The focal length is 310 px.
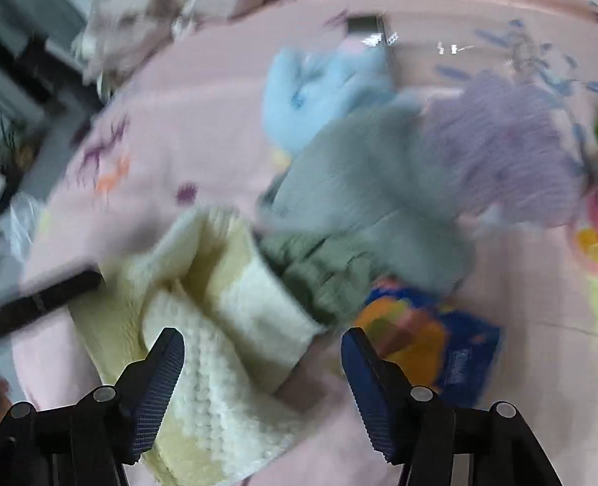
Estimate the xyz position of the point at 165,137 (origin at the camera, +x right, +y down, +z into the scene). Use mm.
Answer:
(-136, -111, 288)

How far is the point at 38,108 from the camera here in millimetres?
1515

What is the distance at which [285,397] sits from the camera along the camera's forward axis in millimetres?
152

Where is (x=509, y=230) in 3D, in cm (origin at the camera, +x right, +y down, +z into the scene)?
(13.0, -0.9, 15.8)

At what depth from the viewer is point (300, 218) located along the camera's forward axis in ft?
0.52

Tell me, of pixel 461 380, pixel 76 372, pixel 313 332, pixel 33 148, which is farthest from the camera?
pixel 33 148

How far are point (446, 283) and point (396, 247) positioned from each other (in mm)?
35

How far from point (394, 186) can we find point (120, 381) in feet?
0.49

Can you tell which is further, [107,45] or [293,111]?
[107,45]

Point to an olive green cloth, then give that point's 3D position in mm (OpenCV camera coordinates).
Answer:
(317, 271), at (9, 14, 156)

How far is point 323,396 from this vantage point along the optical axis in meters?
0.15

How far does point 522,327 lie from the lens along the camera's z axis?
133mm

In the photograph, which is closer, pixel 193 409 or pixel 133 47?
pixel 193 409

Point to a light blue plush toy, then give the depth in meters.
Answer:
(317, 90), 0.169 meters

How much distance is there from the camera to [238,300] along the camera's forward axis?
16.0 cm

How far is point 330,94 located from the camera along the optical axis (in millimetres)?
162

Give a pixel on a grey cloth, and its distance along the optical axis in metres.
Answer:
(367, 181), 0.150 metres

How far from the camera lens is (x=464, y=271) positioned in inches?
6.06

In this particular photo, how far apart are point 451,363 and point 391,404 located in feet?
0.20

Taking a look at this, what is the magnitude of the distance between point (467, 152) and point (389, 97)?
0.06 m

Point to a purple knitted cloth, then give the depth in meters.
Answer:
[507, 146], 0.140 meters
